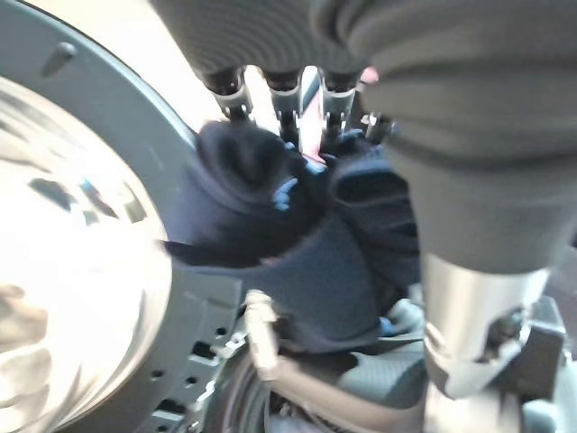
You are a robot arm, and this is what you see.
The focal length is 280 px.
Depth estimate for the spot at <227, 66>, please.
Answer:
~6.4 cm
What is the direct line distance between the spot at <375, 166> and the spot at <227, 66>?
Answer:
~5.5 cm
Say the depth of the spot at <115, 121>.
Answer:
~21.0 cm
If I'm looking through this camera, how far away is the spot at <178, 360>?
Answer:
~25.9 cm
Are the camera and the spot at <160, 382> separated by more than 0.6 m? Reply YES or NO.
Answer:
NO
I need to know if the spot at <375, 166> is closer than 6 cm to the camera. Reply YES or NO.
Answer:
NO
